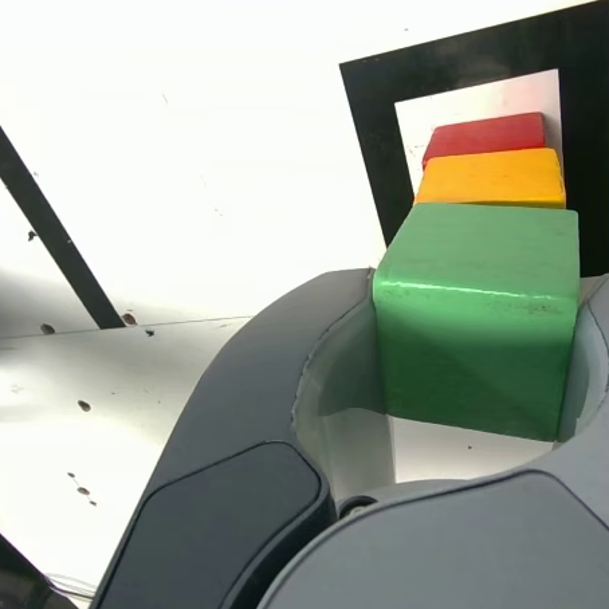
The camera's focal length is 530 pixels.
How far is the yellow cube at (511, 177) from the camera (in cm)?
15.4
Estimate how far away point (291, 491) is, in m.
0.07
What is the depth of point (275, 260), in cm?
26.0
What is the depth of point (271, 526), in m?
0.06
